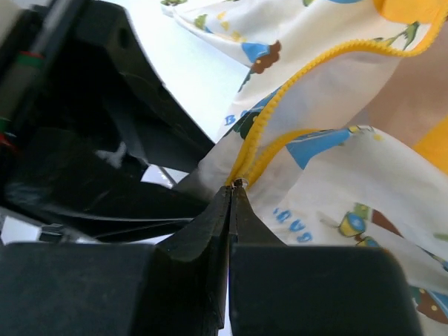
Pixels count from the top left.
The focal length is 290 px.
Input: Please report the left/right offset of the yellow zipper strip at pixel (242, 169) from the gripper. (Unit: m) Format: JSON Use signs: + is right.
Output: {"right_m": 0.005}
